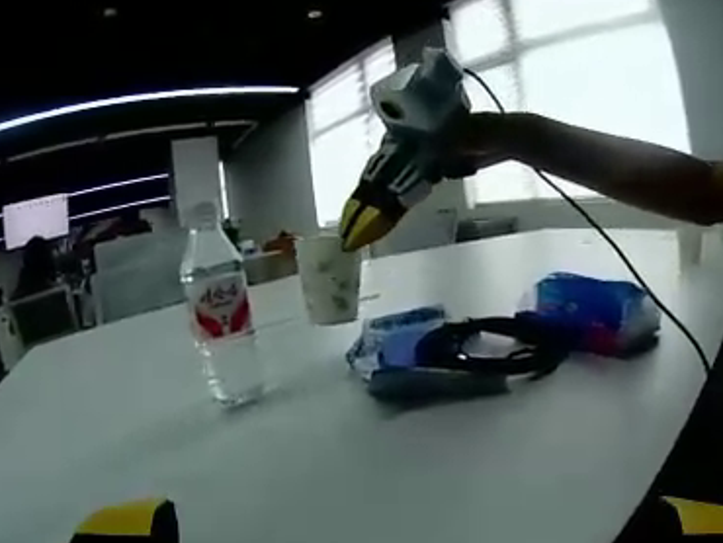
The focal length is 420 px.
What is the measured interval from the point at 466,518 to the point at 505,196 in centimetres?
299.8

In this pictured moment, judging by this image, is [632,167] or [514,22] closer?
[632,167]

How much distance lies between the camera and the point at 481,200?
10.147 ft

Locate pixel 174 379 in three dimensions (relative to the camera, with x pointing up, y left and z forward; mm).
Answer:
(-120, 223, 438)

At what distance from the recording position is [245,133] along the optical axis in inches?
256.20

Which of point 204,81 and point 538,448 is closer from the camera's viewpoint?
point 538,448

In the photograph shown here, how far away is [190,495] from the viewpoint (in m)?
0.211

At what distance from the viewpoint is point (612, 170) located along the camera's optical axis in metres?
0.375

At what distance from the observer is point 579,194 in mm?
2360

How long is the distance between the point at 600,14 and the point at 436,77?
262.3cm

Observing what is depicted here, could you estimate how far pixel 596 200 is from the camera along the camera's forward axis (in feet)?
7.419

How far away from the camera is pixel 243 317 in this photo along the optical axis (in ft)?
1.123

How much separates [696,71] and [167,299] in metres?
2.805

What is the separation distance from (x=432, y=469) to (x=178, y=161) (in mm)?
6490

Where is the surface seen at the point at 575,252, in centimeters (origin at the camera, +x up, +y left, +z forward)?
(5.7, -55.1, 97.3)

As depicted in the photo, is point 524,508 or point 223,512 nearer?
point 524,508

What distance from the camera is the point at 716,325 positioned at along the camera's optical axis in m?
0.316
